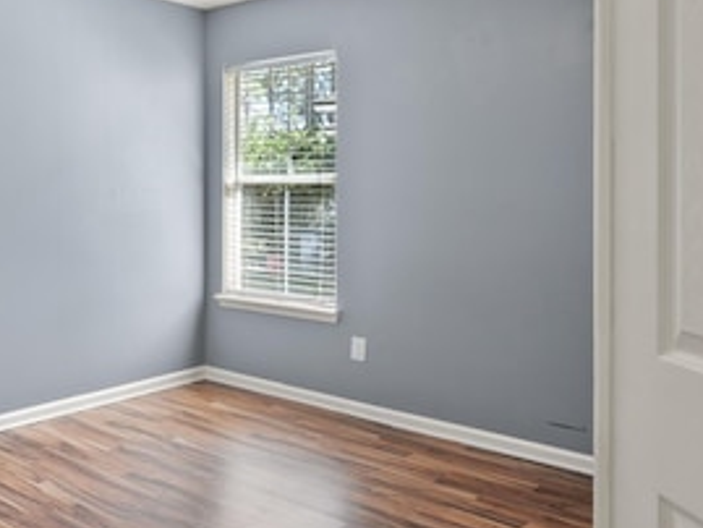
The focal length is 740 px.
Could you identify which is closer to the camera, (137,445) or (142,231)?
(137,445)

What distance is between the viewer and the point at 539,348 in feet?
12.5

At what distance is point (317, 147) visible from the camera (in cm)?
448

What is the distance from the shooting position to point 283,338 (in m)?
4.63

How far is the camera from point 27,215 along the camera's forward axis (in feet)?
12.6

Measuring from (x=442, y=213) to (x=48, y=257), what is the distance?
2.17 m

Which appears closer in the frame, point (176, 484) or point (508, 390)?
point (176, 484)

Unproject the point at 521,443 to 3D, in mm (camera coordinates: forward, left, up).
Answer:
(3860, -771, -842)

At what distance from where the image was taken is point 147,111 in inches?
175

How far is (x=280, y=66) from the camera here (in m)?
4.58

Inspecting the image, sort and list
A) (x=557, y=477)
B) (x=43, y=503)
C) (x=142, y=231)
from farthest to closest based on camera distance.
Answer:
(x=142, y=231) → (x=557, y=477) → (x=43, y=503)

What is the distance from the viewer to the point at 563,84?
365 cm

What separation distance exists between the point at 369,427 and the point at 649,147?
3.28 m

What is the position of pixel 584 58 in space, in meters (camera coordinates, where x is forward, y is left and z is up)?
(3.58, -1.03, 0.95)

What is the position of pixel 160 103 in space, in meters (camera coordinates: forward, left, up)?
(4.53, 1.23, 1.03)

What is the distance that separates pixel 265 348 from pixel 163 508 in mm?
1802

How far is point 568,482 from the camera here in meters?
3.58

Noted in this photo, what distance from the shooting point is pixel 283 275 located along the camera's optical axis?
15.4ft

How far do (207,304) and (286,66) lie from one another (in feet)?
5.42

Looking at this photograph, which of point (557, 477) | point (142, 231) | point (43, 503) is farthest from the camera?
point (142, 231)

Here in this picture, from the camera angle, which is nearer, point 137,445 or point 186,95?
point 137,445

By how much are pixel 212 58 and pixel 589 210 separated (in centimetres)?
258

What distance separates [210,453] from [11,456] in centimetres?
95
